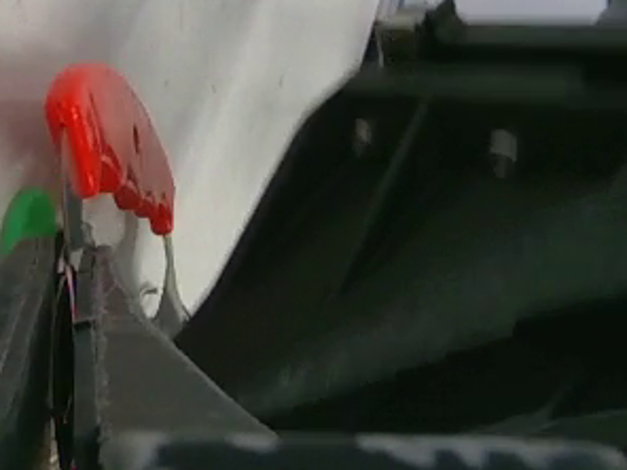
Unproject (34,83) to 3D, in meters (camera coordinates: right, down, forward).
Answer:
(-0.061, -0.033, 0.193)

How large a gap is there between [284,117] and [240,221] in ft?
0.227

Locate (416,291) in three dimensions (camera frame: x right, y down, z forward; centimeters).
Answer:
(1.6, 0.9, 16.5)

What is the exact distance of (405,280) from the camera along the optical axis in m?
0.168

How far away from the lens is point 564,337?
6.93 inches

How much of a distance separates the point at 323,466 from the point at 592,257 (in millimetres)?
131

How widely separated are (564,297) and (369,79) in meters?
0.061

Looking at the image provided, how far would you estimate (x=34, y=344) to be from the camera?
0.099m

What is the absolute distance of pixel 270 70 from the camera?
38.1 centimetres

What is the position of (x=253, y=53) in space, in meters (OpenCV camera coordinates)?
(-0.024, -0.070, 0.354)

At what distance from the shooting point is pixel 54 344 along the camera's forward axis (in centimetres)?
11.6

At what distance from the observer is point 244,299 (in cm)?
17.6

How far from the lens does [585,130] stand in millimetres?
169

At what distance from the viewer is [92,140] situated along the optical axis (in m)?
0.151

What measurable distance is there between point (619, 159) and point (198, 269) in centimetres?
18.4

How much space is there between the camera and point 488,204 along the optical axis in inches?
6.96
